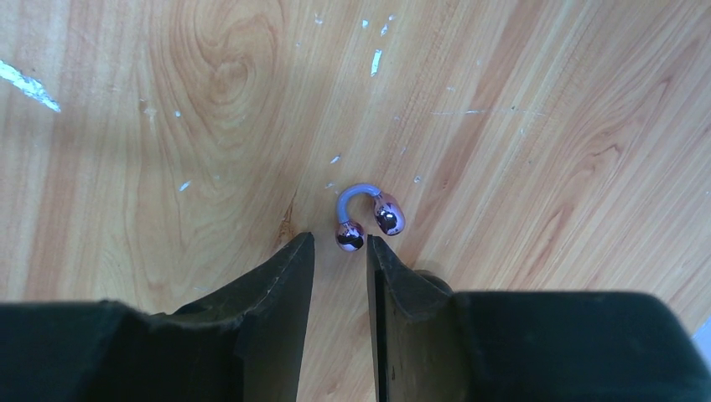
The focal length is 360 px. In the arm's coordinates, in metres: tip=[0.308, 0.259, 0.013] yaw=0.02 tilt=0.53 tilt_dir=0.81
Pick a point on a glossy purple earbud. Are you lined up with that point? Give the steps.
Glossy purple earbud: pixel (388, 213)
Where the gripper would land: (336, 240)
Offset right in the picture ≈ 0.020 m
Offset up in the picture ≈ 0.013 m
Picture right, in the arm's axes = (cos(yaw), sin(yaw)) = (cos(0.02), sin(0.02)) = (1.000, 0.020)
Picture up, in the arm's axes = (-sin(yaw), cos(yaw)) = (-0.020, 1.000)
Move = offset right · picture right + offset up · picture up = 0.020 · (1.000, 0.020) + 0.013 · (-0.020, 1.000) = (0.020, 0.013) m
Goal = tip + move = (0.308, 0.259) + (0.020, 0.013) = (0.328, 0.272) m
Distance to move = √(0.020² + 0.013²) = 0.024 m
Lined up (within 0.02 m)? 0.024 ≥ 0.02, so no
